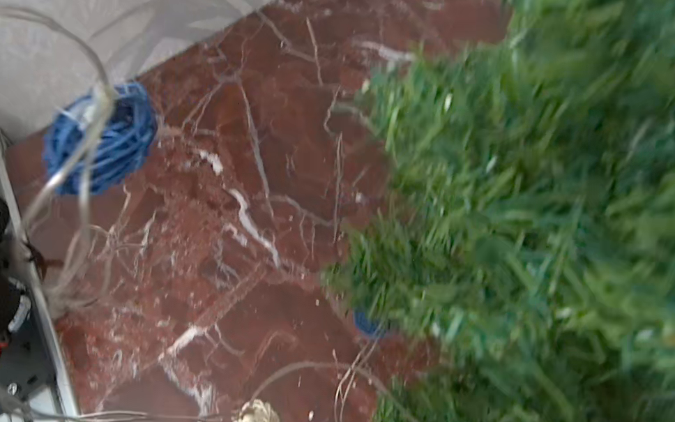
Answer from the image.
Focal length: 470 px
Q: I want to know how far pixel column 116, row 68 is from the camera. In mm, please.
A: 712 mm
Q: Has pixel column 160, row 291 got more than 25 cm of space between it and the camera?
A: yes
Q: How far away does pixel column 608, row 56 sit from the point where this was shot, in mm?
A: 156 mm
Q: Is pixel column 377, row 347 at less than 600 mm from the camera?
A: yes
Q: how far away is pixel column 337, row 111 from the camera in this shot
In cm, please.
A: 60.2 cm
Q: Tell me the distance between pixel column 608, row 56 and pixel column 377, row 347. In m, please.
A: 0.335 m
